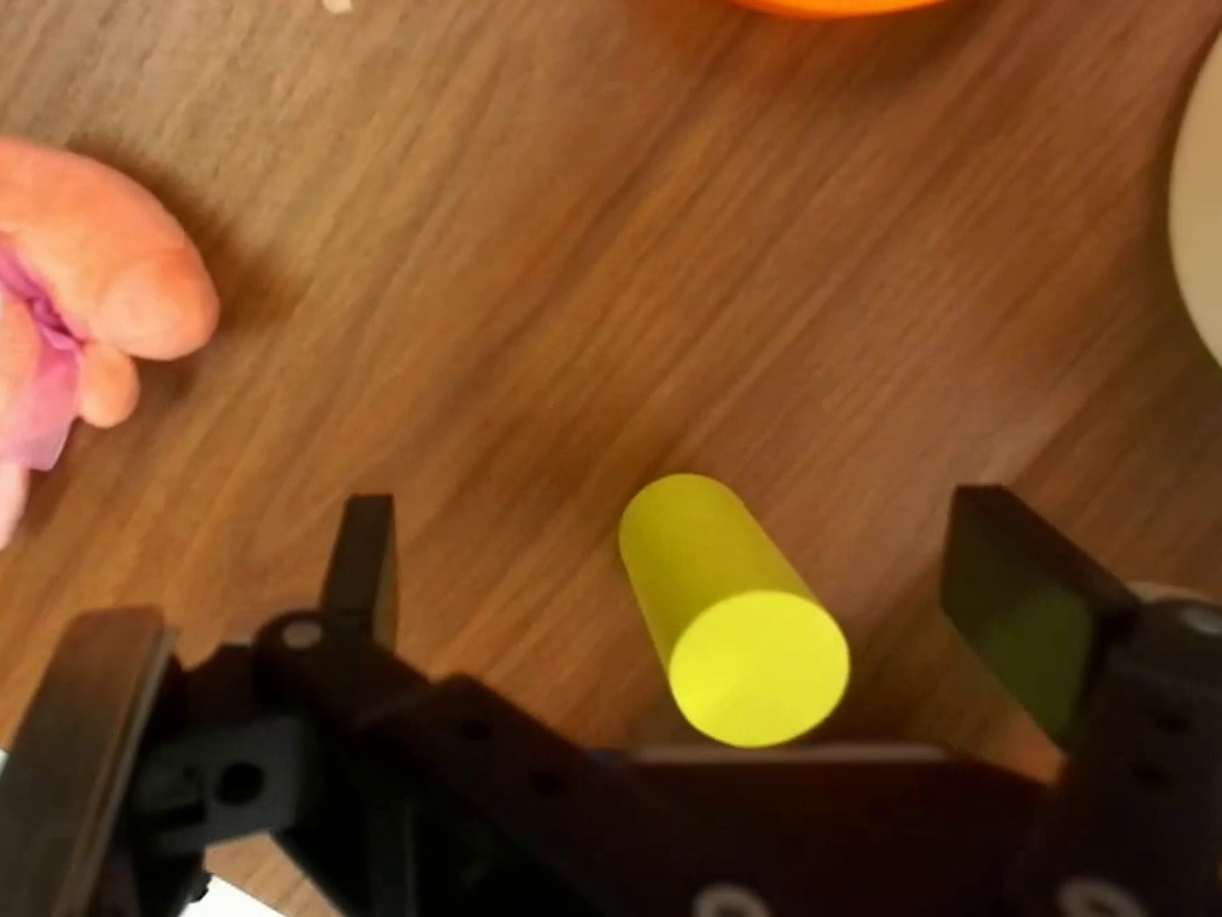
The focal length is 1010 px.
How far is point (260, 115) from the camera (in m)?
0.205
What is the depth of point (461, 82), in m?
0.204
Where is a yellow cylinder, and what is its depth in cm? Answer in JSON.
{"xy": [748, 638], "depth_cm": 16.4}
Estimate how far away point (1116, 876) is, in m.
0.072
